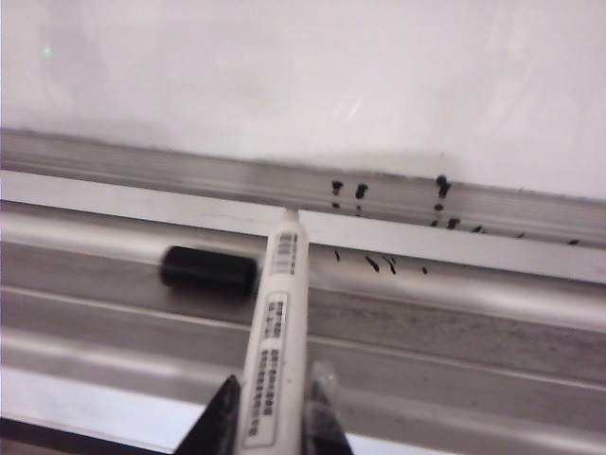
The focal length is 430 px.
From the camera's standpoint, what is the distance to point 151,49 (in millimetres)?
149

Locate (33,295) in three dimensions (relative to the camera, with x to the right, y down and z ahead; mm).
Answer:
(-102, 26, 160)

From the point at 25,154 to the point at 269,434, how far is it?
163 millimetres

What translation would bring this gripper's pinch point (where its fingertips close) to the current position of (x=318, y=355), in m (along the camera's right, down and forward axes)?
(0.012, 0.005, 0.045)

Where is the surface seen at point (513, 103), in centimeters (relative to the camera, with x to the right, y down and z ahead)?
(6.7, -4.0, 14.1)

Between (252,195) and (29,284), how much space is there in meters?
0.09

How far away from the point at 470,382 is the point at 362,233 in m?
0.07

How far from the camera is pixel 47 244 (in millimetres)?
185

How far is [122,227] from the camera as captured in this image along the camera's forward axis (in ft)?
0.61

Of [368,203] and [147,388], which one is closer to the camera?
[147,388]

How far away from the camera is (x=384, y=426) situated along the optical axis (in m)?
0.12

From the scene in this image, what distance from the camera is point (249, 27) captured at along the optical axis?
0.457 ft

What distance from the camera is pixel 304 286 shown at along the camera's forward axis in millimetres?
126

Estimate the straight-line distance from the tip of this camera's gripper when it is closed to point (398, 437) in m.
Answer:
0.05

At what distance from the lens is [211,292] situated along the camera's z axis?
0.16 meters

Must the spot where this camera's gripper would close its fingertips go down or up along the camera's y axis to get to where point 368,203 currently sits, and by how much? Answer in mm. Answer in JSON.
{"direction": "up", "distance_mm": 46}

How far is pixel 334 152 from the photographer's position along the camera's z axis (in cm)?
16.1

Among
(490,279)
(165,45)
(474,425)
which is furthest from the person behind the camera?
(490,279)

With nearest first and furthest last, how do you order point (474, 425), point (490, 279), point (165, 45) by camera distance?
point (474, 425)
point (165, 45)
point (490, 279)

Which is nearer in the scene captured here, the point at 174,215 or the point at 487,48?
the point at 487,48

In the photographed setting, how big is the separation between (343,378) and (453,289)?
0.06 m

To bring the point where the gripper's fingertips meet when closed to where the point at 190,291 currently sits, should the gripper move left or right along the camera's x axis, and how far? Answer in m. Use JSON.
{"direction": "left", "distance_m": 0.036}

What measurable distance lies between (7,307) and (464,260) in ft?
0.56

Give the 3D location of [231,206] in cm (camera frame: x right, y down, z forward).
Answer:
(-3.1, -0.8, 17.4)

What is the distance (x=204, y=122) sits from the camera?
162 millimetres

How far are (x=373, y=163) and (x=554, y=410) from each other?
0.10m

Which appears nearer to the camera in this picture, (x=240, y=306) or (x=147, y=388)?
(x=147, y=388)
